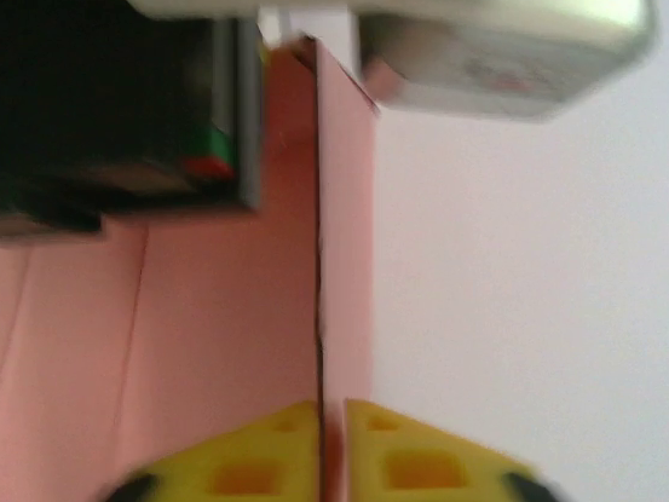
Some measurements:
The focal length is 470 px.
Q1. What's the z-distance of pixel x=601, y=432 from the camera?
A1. ~0.453 m.

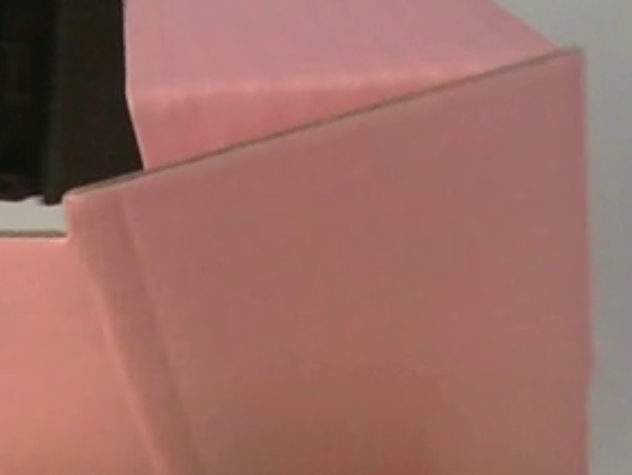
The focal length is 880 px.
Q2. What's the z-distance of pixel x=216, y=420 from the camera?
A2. ~0.085 m.

